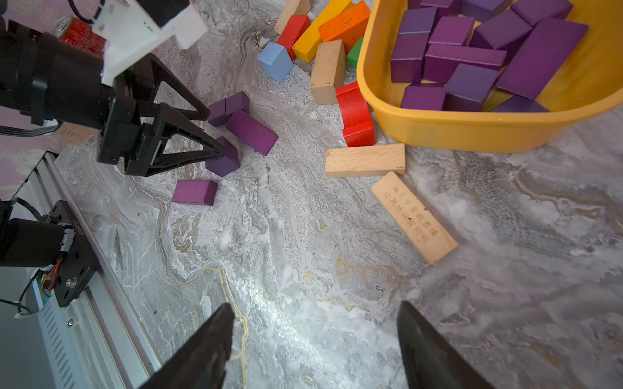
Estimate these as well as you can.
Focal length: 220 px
If the robot clears objects from left to right in the image, which does it pick first, the purple cube @ x=195, y=192 or the purple brick @ x=555, y=38?
Answer:
the purple cube
Would a student be correct in claiming the camera is closer to the purple brick @ x=555, y=38 than to the red block @ x=297, y=25?
Answer:
yes
If this photo were rotated 90 degrees counterclockwise, would the red block @ x=297, y=25 be below or above the purple brick @ x=555, y=38?
Answer:
below
Treating the picture as a map oriented with north at the top, which is further south: the purple cube @ x=195, y=192 or the purple brick @ x=555, y=38?
Answer:
the purple cube
In the camera's view, shifting the gripper which way, right or left, would widen the sideways gap to the purple cube @ x=195, y=192?
Answer:
right
Would a depth camera at this viewpoint give the red block @ x=297, y=25 a lesser depth reading than the purple brick @ x=555, y=38?
Answer:
no
